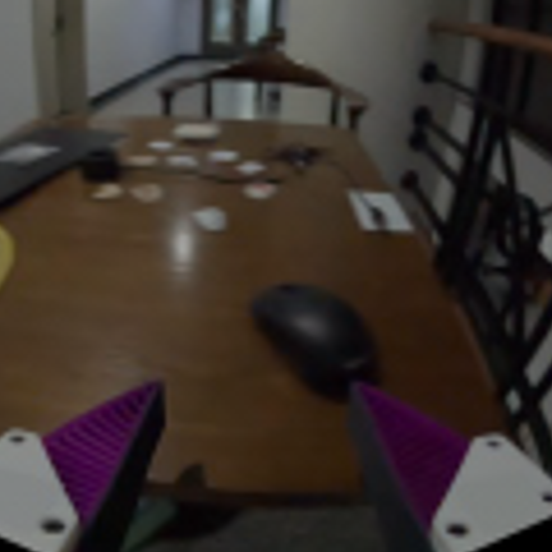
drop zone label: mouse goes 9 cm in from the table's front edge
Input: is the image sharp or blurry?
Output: It's blurry and low-res, with fine details smeared out.
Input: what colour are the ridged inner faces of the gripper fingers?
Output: They're purple.
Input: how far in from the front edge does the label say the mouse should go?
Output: The label says 9 cm in from the front edge.
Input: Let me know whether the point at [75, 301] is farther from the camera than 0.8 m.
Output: No.
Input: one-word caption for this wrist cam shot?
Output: Tabletop
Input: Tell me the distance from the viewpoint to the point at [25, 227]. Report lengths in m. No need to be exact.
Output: Maybe 0.4 m.
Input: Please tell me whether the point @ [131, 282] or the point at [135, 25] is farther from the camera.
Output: The point at [135, 25] is more distant.
